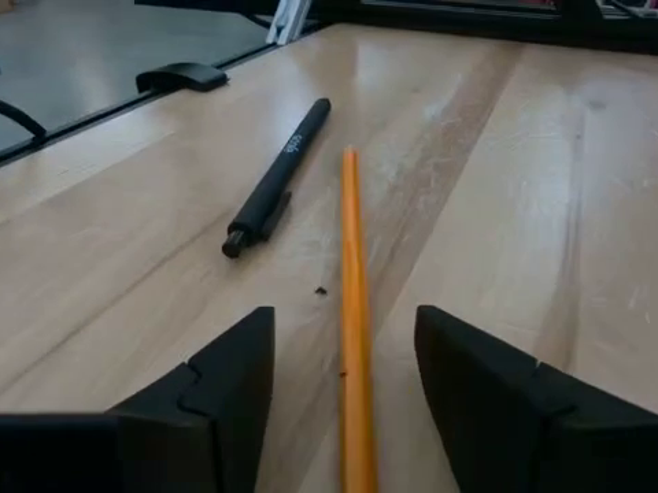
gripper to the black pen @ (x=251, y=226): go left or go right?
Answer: left
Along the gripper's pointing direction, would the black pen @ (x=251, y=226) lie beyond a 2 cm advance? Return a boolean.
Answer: true
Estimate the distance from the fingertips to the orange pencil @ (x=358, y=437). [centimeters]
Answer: 3
